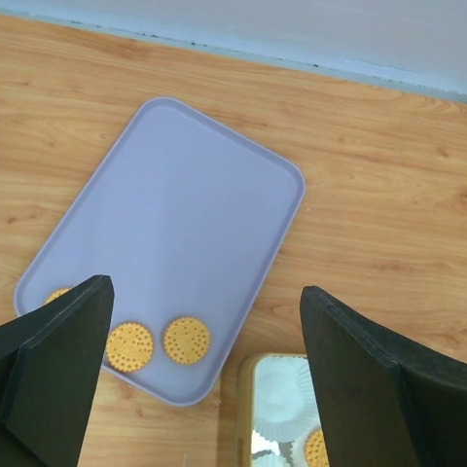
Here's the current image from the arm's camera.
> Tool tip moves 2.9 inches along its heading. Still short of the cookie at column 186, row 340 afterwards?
yes
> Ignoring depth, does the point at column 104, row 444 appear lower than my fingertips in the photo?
Yes.
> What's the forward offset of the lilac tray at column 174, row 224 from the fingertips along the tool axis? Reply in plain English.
9.1 inches from the fingertips.
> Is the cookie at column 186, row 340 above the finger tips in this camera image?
No.
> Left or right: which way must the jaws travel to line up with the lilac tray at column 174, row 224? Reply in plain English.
Looks like left.
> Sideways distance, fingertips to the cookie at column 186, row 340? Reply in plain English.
Probably 0.9 inches left.
